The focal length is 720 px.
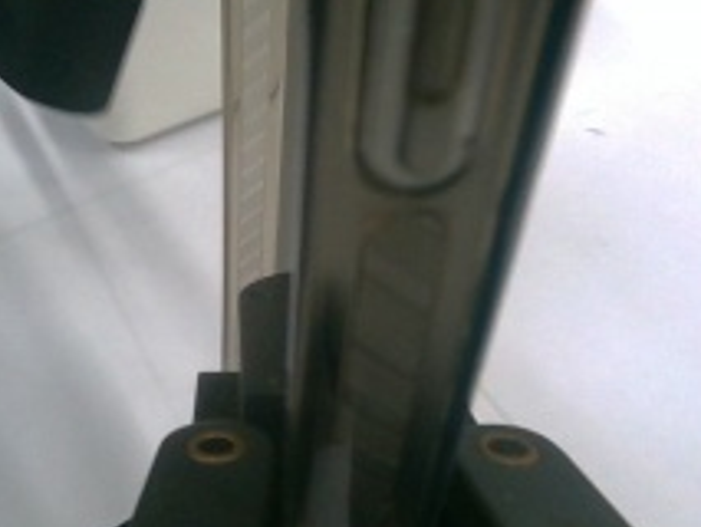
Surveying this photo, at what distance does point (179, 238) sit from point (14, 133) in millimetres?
111

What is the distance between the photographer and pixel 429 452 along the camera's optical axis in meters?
0.063

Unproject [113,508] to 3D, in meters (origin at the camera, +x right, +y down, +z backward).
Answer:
(-0.073, 0.076, -0.210)

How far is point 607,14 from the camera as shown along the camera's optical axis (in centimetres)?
37.8

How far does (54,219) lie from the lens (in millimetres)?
287

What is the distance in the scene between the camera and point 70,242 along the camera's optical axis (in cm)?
27.9

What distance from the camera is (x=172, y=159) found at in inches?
12.23

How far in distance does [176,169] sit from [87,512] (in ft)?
0.503

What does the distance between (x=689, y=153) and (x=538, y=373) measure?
130 millimetres

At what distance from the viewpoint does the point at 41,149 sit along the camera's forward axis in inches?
12.38

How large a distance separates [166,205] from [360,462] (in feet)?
0.810

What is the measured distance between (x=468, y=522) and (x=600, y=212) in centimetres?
24.2

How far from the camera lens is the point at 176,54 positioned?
0.287 metres

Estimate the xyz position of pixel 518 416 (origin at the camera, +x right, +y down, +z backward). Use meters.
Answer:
(0.052, 0.049, -0.235)

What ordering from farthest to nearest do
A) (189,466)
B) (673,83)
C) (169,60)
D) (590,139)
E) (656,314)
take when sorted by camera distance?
(673,83) → (590,139) → (169,60) → (656,314) → (189,466)

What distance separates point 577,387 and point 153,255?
0.161m

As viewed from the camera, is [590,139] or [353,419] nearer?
[353,419]

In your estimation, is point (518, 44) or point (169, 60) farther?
point (169, 60)

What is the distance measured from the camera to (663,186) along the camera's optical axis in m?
0.302

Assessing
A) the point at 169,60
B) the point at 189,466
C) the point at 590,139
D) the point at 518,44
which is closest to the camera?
the point at 518,44

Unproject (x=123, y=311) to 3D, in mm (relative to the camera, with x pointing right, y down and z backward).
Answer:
(-85, 18, -258)

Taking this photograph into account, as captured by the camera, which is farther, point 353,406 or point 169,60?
point 169,60

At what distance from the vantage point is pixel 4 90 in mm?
342
